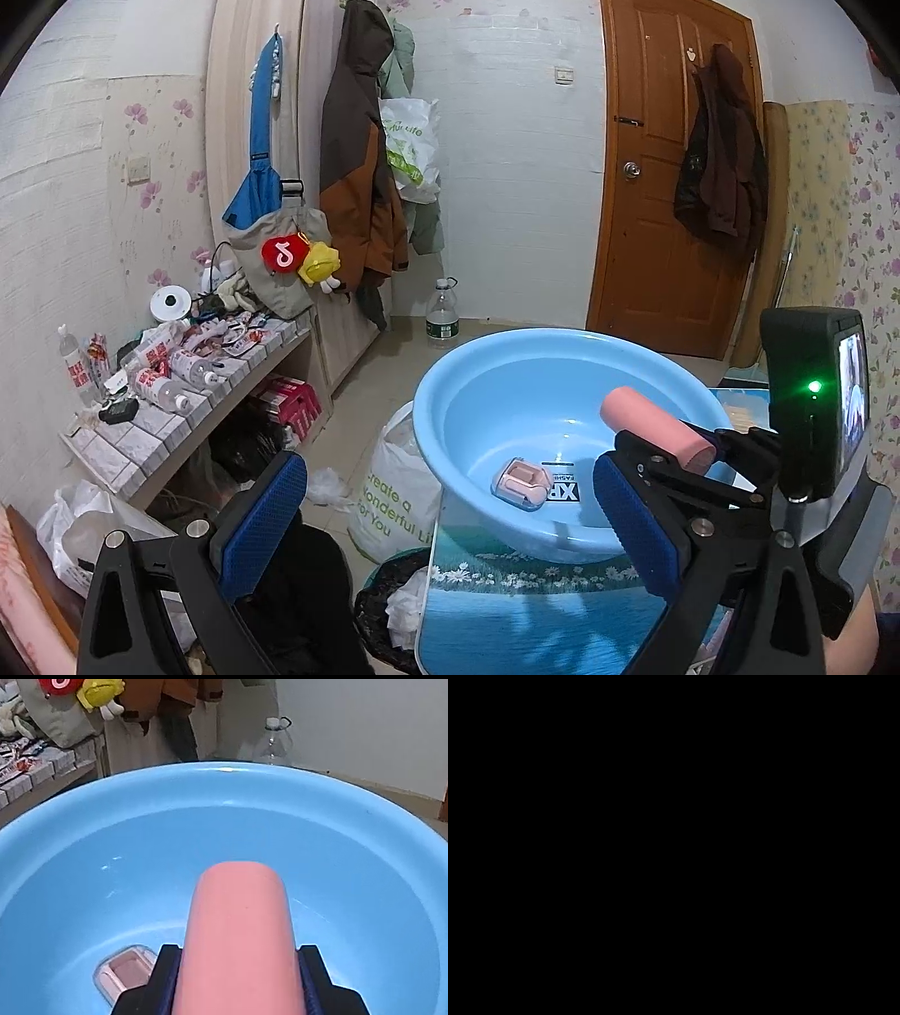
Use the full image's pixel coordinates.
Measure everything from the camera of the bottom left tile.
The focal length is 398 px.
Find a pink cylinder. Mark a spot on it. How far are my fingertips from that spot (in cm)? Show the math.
Where the fingertips would meet: at (240, 961), depth: about 12.9 cm
Pink cylinder: at (236, 989), depth: about 8.8 cm
Ahead = object depth - fingertip depth = 8.8 - 12.9 = -4.1 cm
Right of the fingertips: about -0.1 cm
Down from the fingertips: about -0.5 cm
Total distance = sqrt(ahead^2 + right^2 + down^2) = sqrt((-4.1)^2 + (-0.1)^2 + (-0.5)^2) = 4.1 cm
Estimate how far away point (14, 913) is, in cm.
18.8
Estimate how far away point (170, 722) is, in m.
1.21
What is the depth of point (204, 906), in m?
0.12
